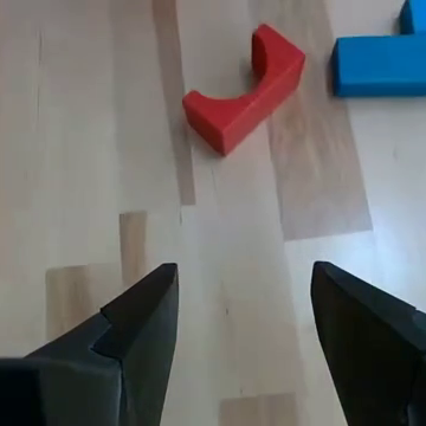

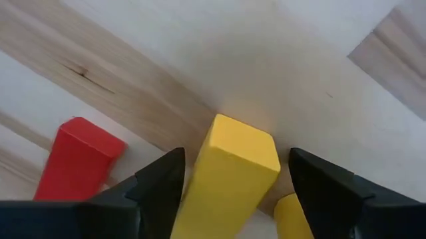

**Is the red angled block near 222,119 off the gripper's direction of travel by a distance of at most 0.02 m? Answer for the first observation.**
no

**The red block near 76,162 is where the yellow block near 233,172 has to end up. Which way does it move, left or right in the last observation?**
left

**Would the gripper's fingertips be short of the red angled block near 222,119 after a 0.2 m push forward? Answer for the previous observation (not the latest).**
no

